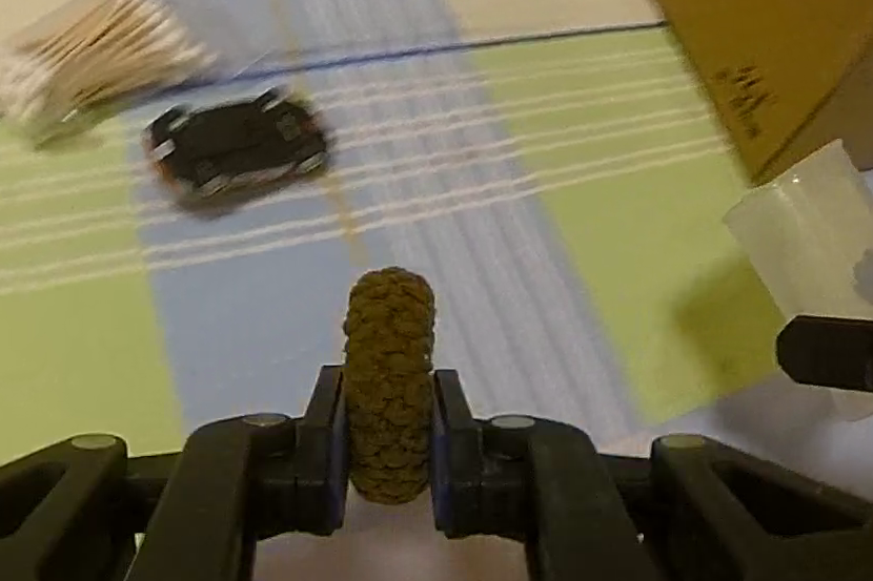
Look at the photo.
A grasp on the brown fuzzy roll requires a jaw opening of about 1.5 centimetres.
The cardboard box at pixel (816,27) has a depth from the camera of 26.7 centimetres.
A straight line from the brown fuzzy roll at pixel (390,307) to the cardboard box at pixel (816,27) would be 22.6 centimetres long.
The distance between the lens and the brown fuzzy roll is 13.6 centimetres.
